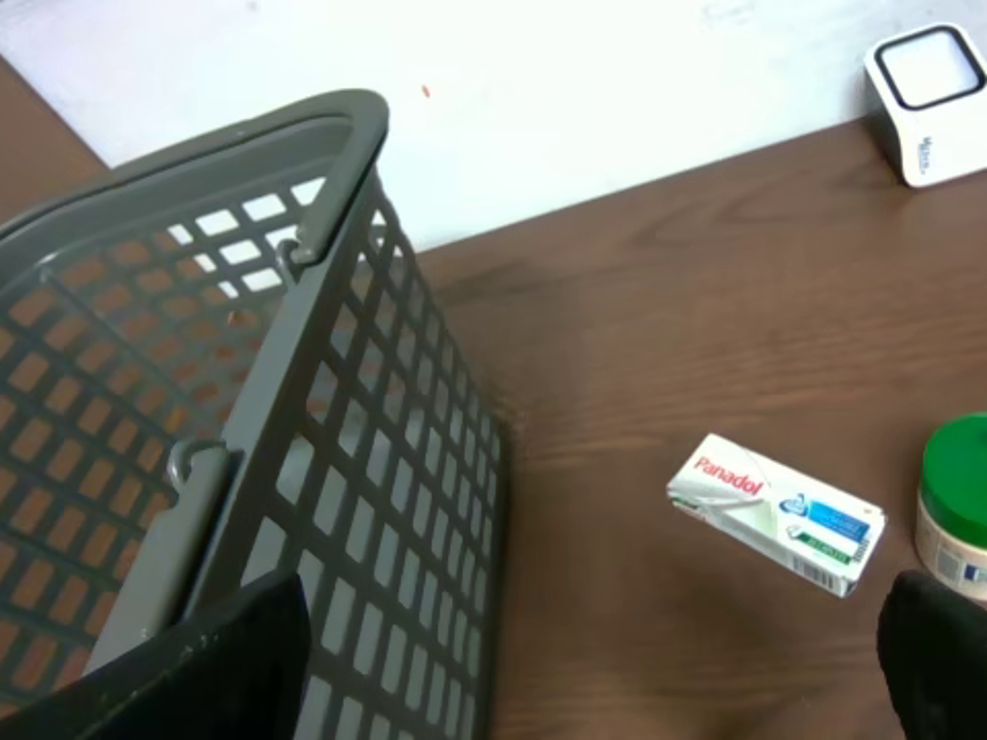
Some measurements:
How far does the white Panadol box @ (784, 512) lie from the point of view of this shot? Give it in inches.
15
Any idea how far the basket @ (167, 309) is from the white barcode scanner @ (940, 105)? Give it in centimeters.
61
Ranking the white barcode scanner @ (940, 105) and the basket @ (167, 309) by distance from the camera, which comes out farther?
white barcode scanner
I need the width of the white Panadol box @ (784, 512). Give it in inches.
2
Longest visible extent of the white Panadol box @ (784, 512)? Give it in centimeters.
12
